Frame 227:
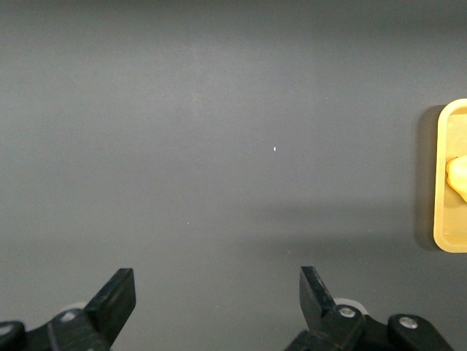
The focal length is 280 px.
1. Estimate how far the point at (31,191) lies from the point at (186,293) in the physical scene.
It's about 37.6 centimeters.
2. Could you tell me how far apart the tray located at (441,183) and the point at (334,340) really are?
Best guess: 51.1 centimeters.
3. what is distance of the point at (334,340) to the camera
Maybe 8.6 centimeters.
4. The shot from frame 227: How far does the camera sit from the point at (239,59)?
That's 50.2 centimeters.
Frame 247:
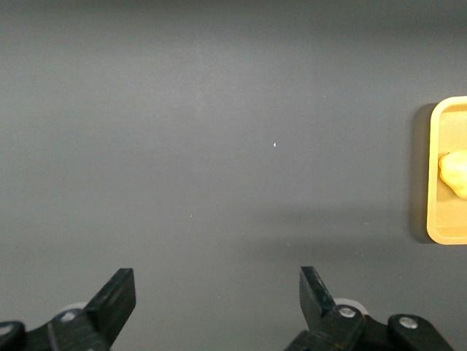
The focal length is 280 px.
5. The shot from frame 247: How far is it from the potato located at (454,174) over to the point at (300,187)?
Roughly 26.1 centimeters.
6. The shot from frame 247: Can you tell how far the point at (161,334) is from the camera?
Somewhere near 61.8 centimeters.
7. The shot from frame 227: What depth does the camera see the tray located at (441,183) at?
Its depth is about 48.0 centimeters.
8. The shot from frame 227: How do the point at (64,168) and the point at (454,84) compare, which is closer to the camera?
That's the point at (454,84).
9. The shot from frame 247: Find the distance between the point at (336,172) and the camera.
54.0 centimeters, roughly.
